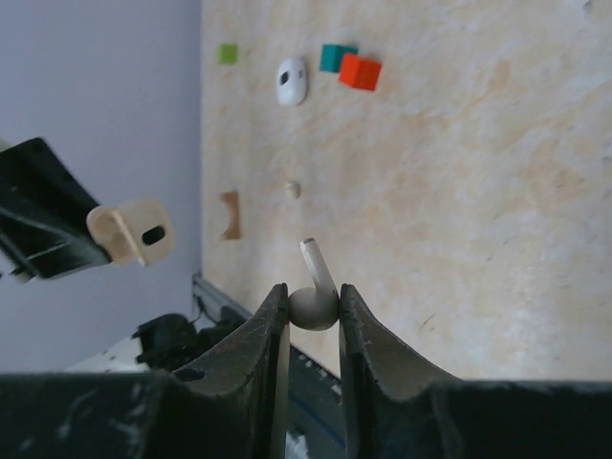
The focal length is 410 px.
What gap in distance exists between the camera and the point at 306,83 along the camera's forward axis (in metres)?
0.466

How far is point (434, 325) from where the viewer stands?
1.041ft

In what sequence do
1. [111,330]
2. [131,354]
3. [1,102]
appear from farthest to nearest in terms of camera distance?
[111,330], [1,102], [131,354]

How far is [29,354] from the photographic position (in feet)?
2.566

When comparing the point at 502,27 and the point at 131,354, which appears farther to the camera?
the point at 131,354

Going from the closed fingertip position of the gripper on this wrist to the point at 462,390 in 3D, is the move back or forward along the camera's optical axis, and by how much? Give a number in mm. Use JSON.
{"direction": "back", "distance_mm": 117}

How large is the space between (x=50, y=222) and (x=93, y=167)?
1.750ft

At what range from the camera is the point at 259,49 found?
0.580 meters

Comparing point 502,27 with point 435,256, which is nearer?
point 502,27

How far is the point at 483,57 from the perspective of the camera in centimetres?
27.0

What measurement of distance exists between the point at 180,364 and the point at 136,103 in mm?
523

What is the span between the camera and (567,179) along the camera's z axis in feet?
0.737

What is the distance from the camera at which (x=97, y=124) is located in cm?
79.4

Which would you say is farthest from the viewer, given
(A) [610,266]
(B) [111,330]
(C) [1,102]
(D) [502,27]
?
(B) [111,330]

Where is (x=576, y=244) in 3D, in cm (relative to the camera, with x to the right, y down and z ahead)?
(15.1, 0.8, 22.2)

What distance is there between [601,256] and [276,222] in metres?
0.396

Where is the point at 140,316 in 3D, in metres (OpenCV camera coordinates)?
(-0.343, 0.180, 0.875)

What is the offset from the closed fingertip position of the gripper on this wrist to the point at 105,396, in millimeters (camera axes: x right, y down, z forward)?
(-20, -8, -116)

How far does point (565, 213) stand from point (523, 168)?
0.125ft

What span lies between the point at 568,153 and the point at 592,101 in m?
0.029

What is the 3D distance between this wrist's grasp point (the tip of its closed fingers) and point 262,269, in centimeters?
46.0

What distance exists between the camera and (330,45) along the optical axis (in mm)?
381

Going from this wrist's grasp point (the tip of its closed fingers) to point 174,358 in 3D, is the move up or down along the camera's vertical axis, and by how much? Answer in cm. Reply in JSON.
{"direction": "down", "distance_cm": 15.3}

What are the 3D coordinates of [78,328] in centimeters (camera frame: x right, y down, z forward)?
(-43.8, 19.2, 81.9)

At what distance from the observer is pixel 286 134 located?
1.710 ft

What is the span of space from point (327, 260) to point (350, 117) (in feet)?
0.499
